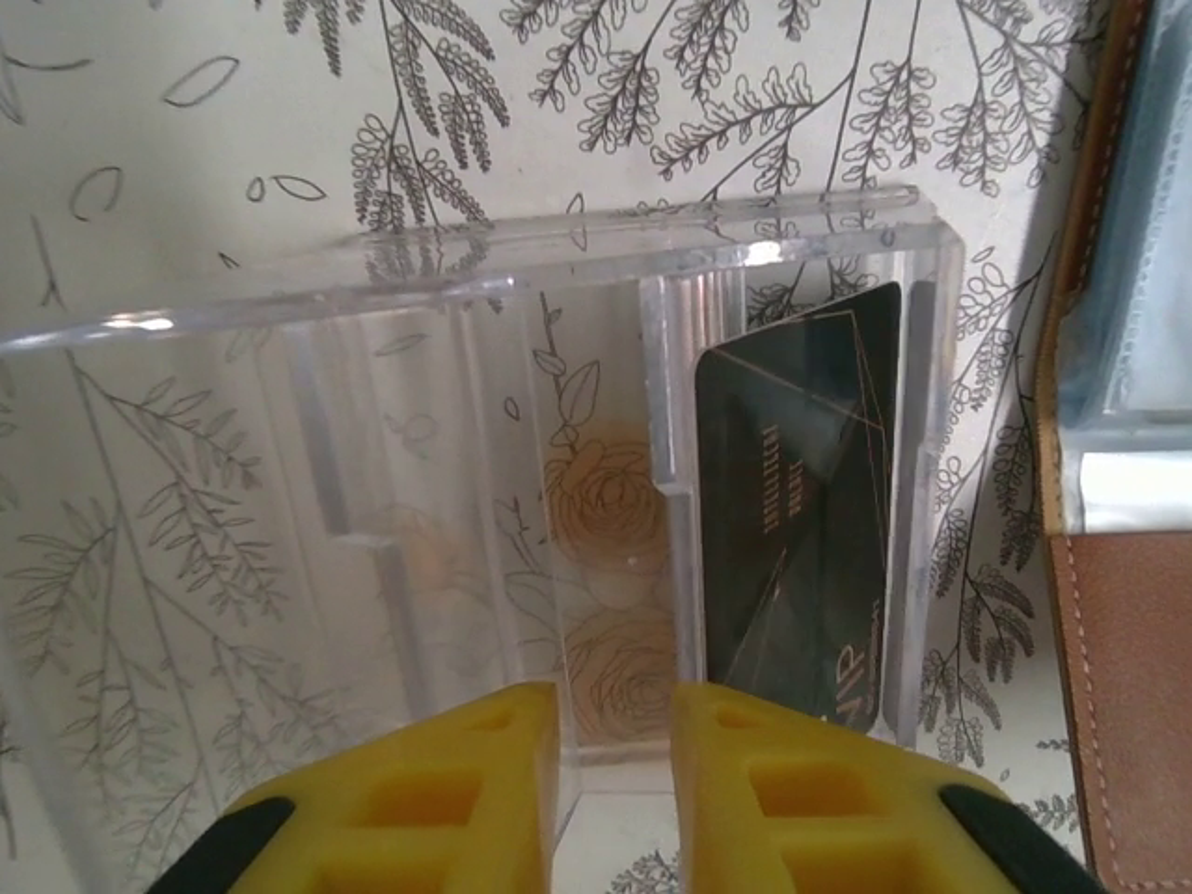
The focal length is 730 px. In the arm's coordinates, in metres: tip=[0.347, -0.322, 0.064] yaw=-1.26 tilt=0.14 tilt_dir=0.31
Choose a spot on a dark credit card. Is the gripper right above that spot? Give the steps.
Dark credit card: at (796, 405)
Spot straight below the gripper: (613, 556)
Error right in the image ≈ 0.025 m
Error up in the image ≈ 0.037 m
Image right, in the arm's axes = (cos(yaw), sin(yaw)) = (cos(-1.26), sin(-1.26)) = (0.306, -0.952)
Image up, in the arm's axes = (-sin(yaw), cos(yaw)) = (0.952, 0.306)
Move = error right × image right + error up × image up = 0.025 × (0.306, -0.952) + 0.037 × (0.952, 0.306) = (0.043, -0.012) m
New position = tip + move = (0.347, -0.322) + (0.043, -0.012) = (0.390, -0.334) m
Distance to move = √(0.043² + (-0.012)²) = 0.045 m
Lined up (within 0.02 m)? 0.045 ≥ 0.02, so no
